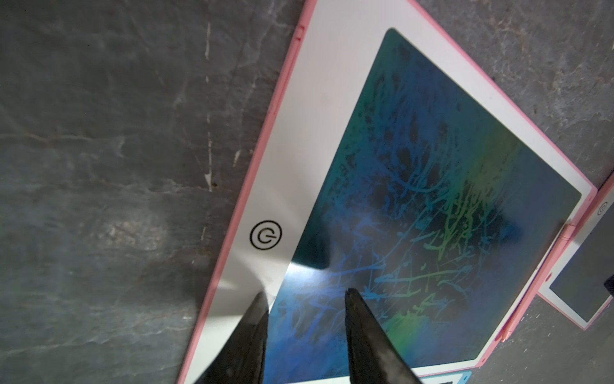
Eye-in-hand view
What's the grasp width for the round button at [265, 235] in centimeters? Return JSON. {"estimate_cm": 1.3}
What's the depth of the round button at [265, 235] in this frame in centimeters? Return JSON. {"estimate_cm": 8.8}
